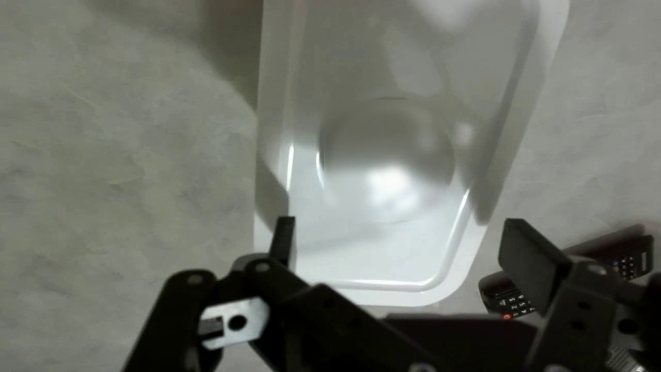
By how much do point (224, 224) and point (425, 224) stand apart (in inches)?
8.95

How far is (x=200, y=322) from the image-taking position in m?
0.09

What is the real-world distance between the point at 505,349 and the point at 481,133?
0.11 metres

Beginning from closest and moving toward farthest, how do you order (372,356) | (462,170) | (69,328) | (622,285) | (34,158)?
(372,356) < (622,285) < (462,170) < (34,158) < (69,328)

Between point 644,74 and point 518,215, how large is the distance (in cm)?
15.3

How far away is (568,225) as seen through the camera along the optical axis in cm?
38.1

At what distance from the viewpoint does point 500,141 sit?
0.17m

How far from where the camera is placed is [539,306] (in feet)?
0.43

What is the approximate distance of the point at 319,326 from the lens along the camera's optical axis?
84 millimetres

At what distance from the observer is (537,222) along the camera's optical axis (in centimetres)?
37.7

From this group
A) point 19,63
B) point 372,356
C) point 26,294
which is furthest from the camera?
point 26,294

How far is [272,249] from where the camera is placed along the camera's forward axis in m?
0.13

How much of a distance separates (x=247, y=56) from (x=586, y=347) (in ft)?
0.90

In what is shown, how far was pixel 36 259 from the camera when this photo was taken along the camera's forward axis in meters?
0.37

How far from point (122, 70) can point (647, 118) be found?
435mm

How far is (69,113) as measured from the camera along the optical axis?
301 mm

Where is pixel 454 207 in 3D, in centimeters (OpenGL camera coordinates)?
(6.0, -1.0, -18.3)

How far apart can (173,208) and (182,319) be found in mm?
279

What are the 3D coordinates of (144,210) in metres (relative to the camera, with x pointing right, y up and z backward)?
(-0.171, -0.021, -0.348)

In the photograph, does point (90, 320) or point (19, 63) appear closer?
point (19, 63)

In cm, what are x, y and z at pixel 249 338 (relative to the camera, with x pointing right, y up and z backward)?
(-2.5, -4.6, -11.6)

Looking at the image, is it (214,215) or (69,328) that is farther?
(69,328)
